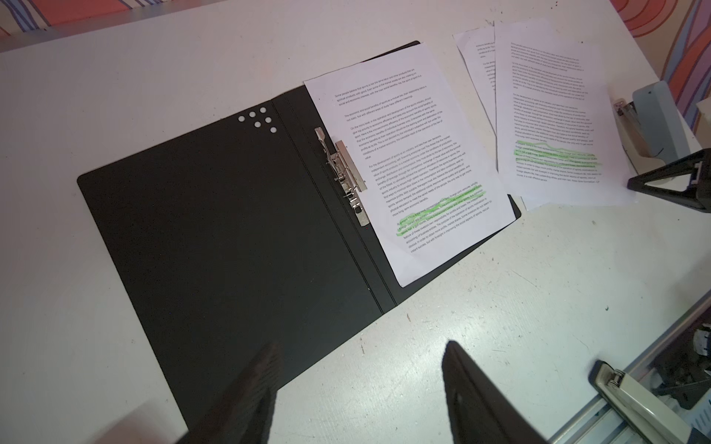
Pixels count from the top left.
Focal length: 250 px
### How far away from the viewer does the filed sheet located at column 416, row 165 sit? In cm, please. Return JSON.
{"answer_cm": 36.2}

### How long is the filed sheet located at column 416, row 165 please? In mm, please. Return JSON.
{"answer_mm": 300}

